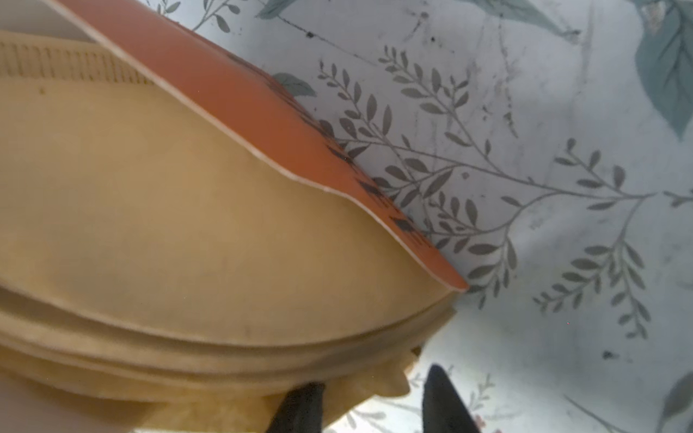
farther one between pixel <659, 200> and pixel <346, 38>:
Pixel <346, 38>.
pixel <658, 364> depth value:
10 centimetres.
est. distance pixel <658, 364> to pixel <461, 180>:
7 centimetres.
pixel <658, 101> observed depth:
9 centimetres.
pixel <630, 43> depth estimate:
9 centimetres.
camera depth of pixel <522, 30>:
11 centimetres.
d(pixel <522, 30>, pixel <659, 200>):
6 centimetres.
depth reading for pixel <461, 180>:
12 centimetres.
